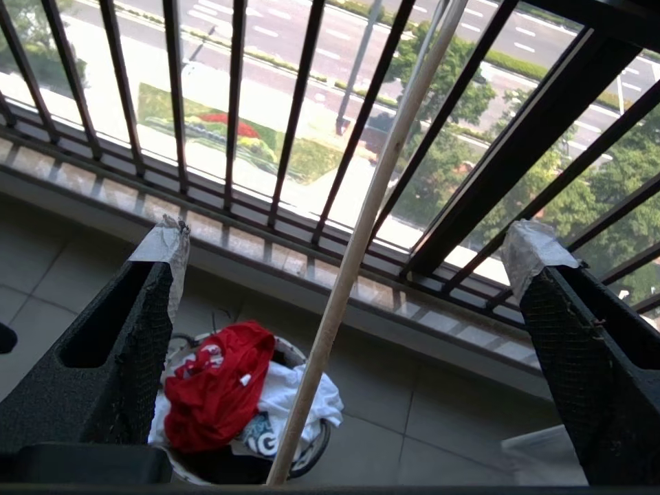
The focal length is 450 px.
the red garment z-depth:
0.870 meters.
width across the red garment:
0.163 meters.
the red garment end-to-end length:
0.295 meters.
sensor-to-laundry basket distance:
0.920 meters.
